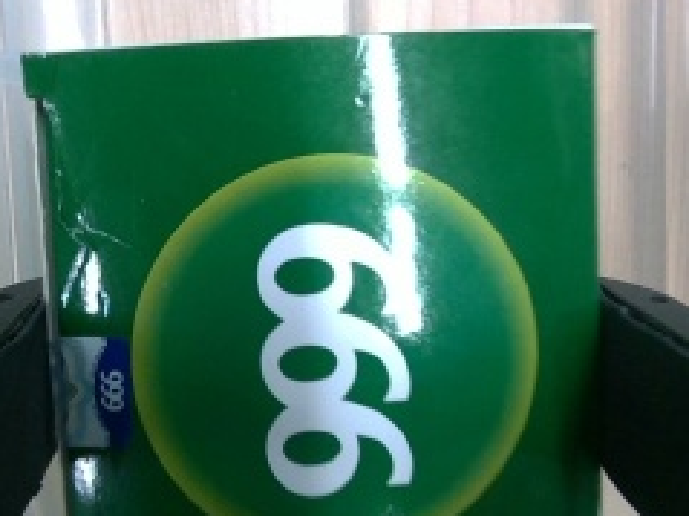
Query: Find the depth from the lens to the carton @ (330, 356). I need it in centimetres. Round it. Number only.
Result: 8
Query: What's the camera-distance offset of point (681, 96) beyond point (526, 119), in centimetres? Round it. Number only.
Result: 13
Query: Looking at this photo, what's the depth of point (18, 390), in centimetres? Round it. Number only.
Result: 7
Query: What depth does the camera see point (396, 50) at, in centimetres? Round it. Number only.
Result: 8
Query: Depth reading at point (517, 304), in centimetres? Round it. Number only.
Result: 8
